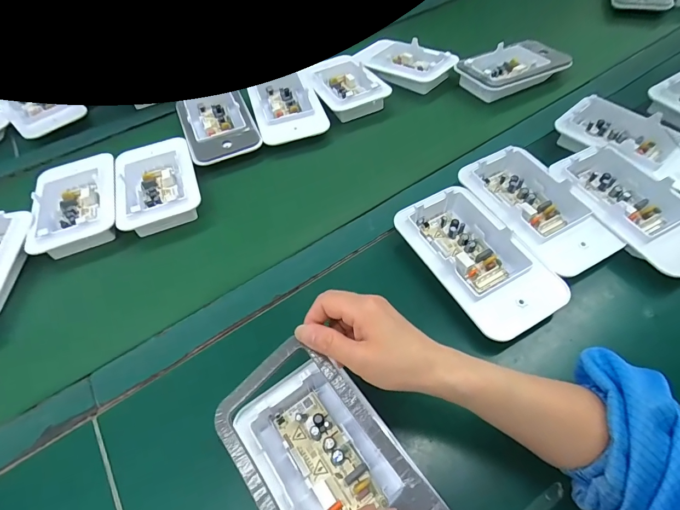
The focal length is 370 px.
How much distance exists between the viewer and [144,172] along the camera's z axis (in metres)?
0.53

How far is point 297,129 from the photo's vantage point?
0.56 meters

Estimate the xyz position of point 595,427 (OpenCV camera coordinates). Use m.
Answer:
(0.168, 0.113, 0.244)

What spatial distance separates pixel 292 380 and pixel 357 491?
0.10 meters

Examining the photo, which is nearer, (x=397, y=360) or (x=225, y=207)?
(x=397, y=360)

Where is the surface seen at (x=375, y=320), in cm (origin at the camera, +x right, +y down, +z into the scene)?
(2.5, 4.7, 26.5)

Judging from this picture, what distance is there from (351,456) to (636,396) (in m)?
0.21

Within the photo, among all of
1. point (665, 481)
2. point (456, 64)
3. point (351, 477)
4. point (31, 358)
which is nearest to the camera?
point (665, 481)

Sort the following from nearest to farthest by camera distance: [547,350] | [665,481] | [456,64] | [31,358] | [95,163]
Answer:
[665,481], [547,350], [31,358], [95,163], [456,64]

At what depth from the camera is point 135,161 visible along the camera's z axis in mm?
531

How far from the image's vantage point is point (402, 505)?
228mm

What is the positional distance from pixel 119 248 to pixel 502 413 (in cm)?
46.2

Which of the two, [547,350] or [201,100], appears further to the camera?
[201,100]

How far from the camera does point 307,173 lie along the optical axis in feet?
1.80

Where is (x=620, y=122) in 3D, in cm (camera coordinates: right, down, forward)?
(38.3, -18.1, 50.9)

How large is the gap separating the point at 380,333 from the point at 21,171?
67.5cm

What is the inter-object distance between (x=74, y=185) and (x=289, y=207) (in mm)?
299

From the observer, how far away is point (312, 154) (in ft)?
1.84

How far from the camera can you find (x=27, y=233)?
0.46 m

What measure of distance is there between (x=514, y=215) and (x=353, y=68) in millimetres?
411

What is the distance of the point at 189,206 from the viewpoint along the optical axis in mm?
463

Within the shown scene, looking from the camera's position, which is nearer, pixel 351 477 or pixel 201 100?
pixel 351 477

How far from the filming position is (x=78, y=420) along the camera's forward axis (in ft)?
1.11
